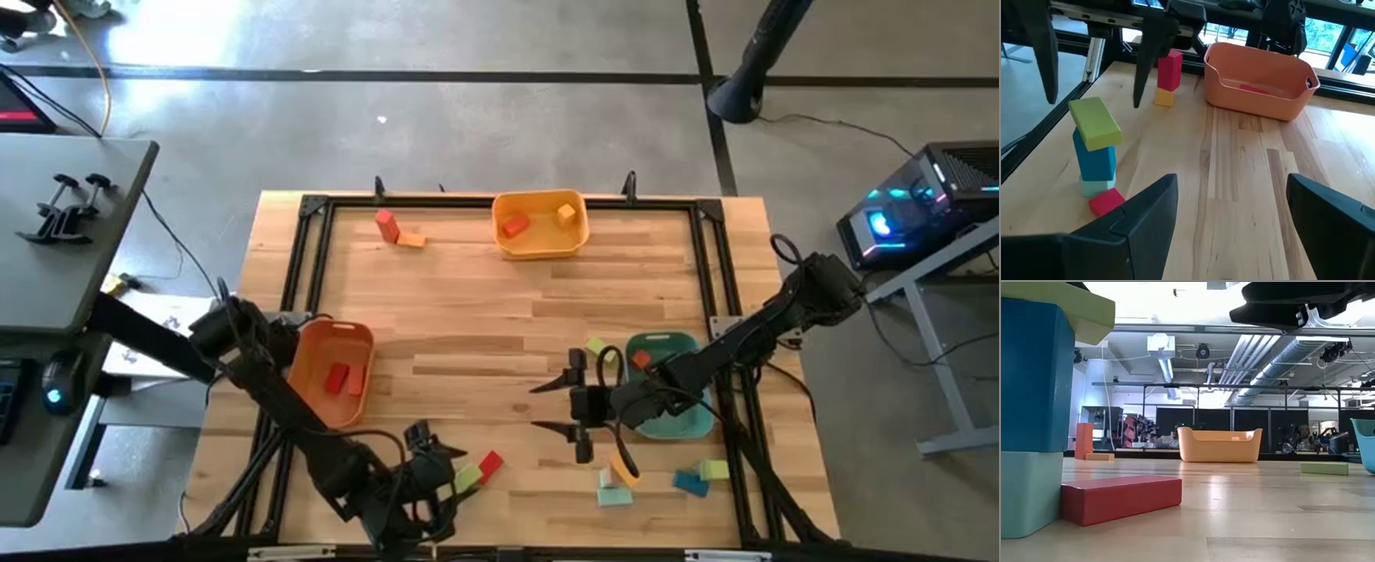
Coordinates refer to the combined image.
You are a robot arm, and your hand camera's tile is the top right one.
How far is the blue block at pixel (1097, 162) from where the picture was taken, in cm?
25cm.

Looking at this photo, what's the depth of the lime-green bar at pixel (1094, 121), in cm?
23cm.

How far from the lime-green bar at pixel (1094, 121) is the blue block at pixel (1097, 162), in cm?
5cm.

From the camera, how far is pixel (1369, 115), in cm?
52cm.

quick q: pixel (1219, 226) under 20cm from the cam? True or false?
False.

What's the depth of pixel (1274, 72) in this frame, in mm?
524mm.

